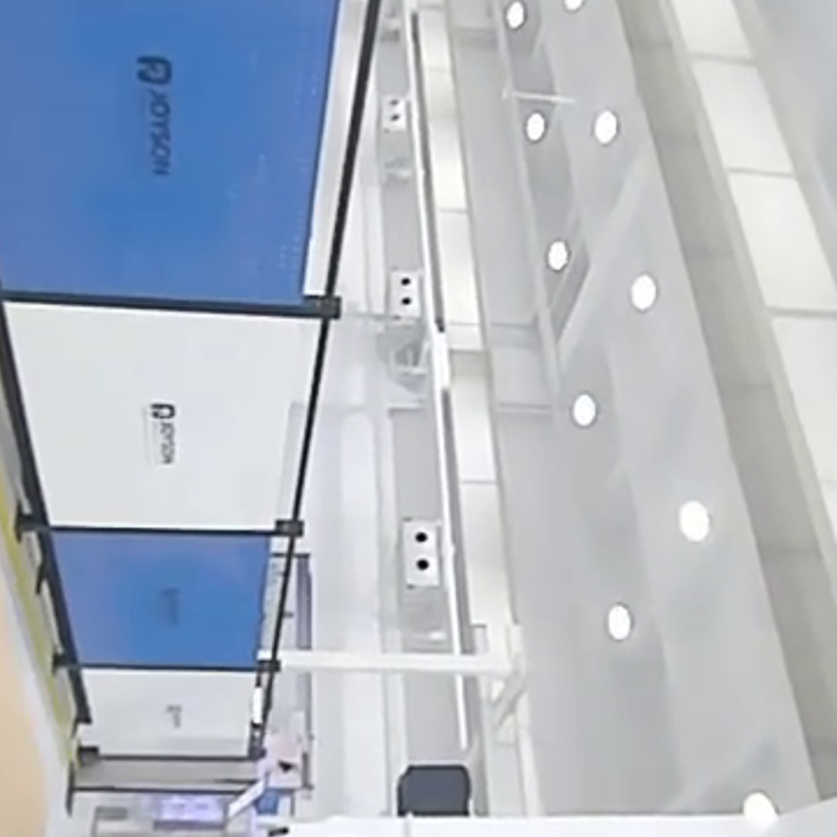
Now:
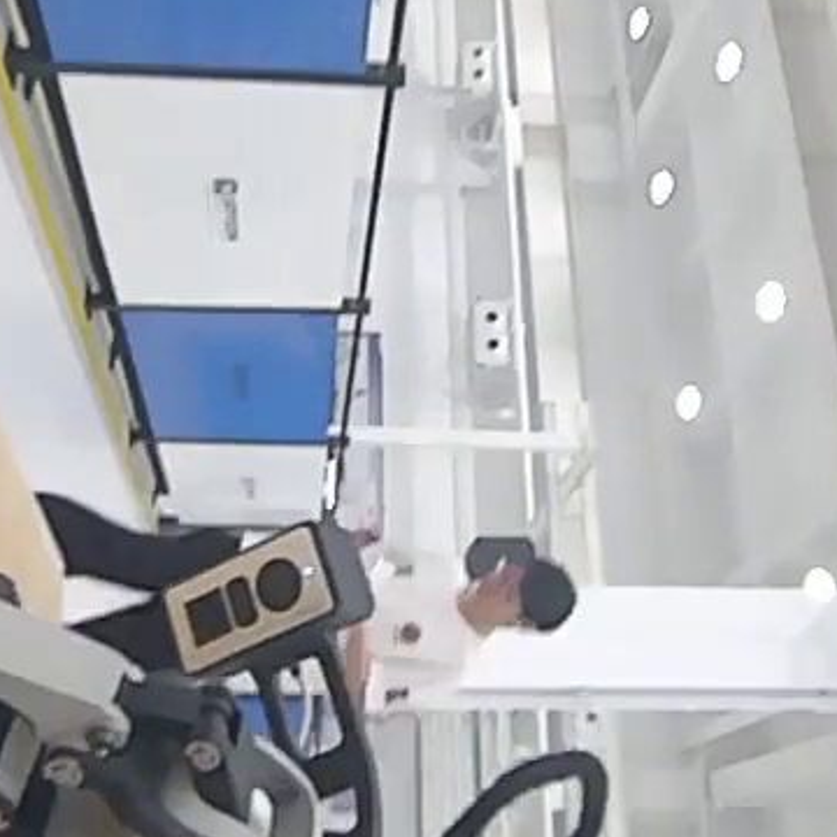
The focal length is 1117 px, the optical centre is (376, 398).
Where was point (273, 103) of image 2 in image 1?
[211, 331]
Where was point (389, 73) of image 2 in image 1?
[325, 305]
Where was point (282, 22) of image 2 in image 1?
[223, 256]
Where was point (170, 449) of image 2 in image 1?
[94, 676]
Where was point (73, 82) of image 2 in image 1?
[18, 310]
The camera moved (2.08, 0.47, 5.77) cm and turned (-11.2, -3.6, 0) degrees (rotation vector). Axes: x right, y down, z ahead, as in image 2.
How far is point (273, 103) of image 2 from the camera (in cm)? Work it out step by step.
Match in image 1: (211, 331)
Lens distortion: small
With the camera's turn undone = (211, 331) rotated by (11.2, 3.6, 0) degrees = (278, 108)
Disparity in x = 278 - 273 = 5 px, too small to triangulate
Estimated depth ≈ 333.9 cm
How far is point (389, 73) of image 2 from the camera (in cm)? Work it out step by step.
Match in image 1: (325, 305)
Lens distortion: small
With the camera's turn undone = (325, 305) rotated by (11.2, 3.6, 0) degrees = (395, 79)
Disparity in x = 395 - 389 = 6 px, too small to triangulate
Estimated depth ≈ 325.7 cm
